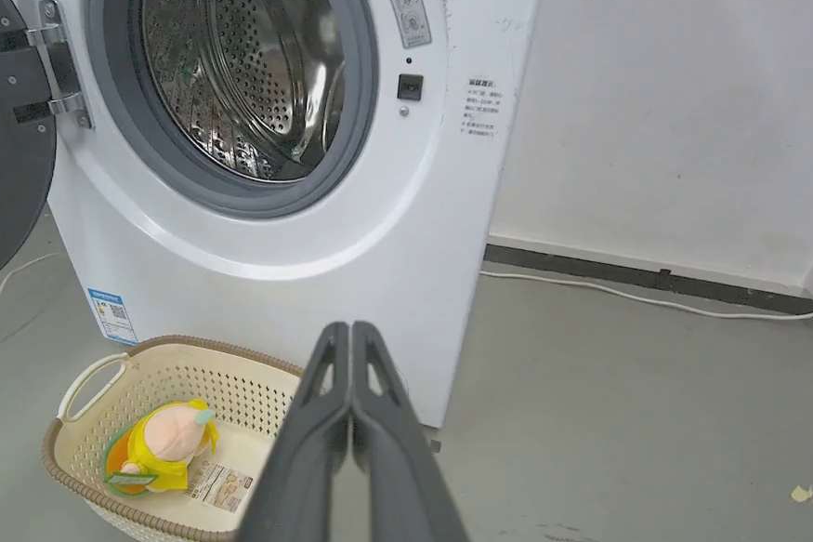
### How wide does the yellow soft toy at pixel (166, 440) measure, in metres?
0.096

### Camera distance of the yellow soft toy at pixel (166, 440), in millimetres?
525

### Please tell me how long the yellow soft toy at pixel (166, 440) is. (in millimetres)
143

